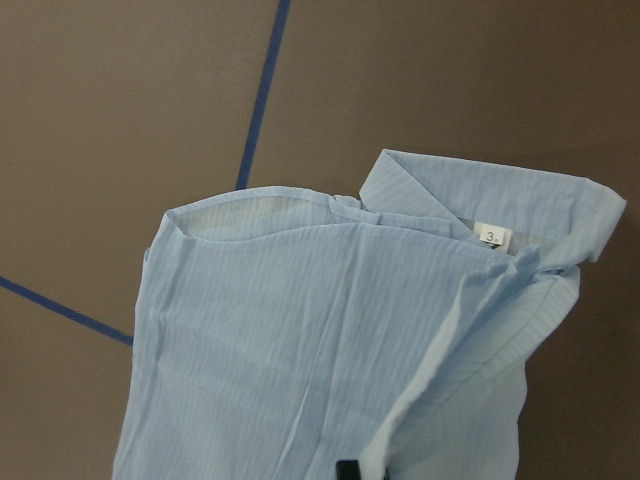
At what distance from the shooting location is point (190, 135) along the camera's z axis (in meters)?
0.40

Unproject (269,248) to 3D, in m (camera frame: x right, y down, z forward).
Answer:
(-0.042, 0.008, 0.378)

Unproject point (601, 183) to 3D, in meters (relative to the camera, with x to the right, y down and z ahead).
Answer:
(0.181, -0.036, 0.298)

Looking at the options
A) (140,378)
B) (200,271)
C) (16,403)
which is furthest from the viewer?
(16,403)

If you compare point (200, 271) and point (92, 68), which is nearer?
point (200, 271)

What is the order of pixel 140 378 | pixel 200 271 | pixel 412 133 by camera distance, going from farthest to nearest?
pixel 140 378
pixel 200 271
pixel 412 133

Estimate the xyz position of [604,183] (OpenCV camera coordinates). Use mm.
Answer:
(182, -35, 297)

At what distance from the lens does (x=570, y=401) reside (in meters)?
0.31

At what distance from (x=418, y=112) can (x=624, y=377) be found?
0.22 meters

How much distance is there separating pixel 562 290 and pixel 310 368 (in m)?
0.19

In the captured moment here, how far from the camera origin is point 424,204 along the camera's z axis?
13.07 inches

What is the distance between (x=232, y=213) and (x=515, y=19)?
0.829 ft

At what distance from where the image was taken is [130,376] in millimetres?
430

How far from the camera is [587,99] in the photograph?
11.76 inches

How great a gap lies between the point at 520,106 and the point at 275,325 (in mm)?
244

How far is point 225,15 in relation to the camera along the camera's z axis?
0.39 metres

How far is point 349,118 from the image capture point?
35.5 cm

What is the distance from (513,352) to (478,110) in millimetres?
167

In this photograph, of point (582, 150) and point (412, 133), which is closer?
point (582, 150)

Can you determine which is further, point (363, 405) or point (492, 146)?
point (363, 405)

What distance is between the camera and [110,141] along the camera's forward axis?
434mm

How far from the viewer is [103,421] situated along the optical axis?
445mm

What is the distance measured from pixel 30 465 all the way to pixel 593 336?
21.56 inches
